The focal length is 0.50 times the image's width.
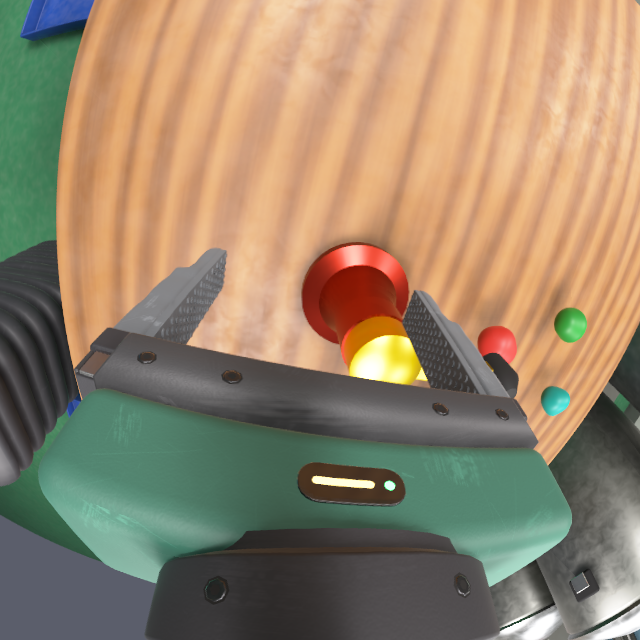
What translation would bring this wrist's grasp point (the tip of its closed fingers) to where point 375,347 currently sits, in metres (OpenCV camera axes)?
(0.039, 0.038, 0.034)

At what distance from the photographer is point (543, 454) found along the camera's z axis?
56.9 centimetres

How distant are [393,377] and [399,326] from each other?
0.126 feet

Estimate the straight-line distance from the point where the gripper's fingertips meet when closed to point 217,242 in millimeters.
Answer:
186

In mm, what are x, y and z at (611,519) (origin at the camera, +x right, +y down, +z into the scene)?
(1222, 836, 751)

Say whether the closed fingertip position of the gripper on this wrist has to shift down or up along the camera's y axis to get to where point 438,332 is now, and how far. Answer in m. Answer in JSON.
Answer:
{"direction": "down", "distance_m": 0.025}

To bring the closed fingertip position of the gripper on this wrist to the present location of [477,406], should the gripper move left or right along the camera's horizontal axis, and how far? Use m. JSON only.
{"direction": "right", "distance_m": 0.043}

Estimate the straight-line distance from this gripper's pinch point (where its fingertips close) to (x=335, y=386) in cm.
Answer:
11.7

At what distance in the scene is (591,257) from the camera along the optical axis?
35.7 cm

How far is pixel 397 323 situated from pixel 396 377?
0.042m

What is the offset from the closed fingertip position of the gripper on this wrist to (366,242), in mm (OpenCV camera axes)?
(50, -64, 149)

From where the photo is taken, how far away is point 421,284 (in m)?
0.360

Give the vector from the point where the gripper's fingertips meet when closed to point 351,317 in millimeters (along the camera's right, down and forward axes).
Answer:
(26, 17, 73)

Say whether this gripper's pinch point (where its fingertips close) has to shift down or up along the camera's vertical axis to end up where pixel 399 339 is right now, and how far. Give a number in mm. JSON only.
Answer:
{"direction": "down", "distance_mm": 32}

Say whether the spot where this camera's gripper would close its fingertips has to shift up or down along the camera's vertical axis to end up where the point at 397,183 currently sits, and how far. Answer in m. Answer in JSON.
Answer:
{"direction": "up", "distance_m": 0.123}

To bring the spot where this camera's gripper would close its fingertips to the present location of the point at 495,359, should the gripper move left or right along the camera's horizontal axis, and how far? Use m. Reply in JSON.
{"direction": "right", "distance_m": 0.161}

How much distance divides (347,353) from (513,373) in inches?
5.94

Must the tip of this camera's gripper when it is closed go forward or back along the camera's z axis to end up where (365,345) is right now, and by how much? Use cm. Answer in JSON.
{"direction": "forward", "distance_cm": 3.5}

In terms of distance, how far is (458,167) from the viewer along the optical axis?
11.81 inches

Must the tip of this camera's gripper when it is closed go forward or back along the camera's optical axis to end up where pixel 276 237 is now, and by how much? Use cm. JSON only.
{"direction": "forward", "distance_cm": 14.0}
